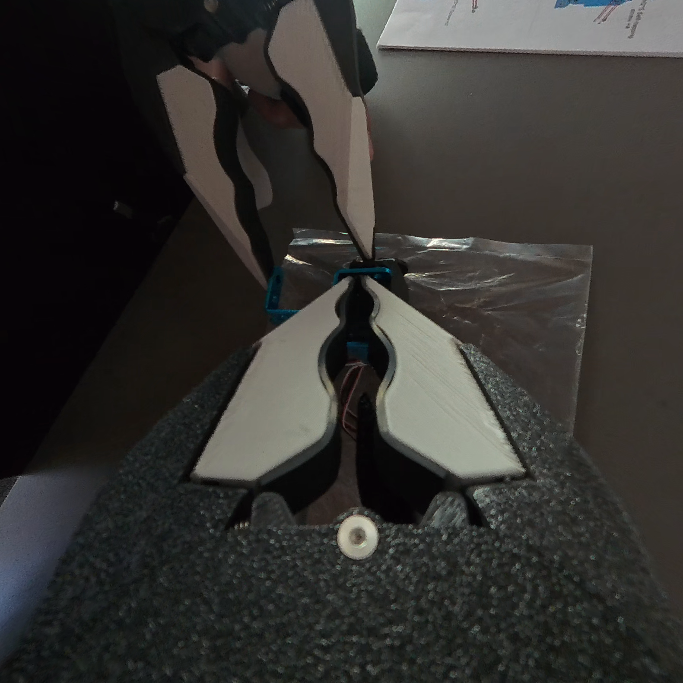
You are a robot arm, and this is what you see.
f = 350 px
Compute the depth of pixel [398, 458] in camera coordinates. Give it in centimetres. 7 cm or so.
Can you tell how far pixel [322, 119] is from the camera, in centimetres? Estimated at 13 cm.
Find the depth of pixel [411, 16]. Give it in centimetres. Roughly 23 cm.
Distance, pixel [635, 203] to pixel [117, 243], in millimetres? About 321 mm apart.
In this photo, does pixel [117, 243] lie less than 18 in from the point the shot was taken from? Yes.
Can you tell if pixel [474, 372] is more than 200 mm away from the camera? No.
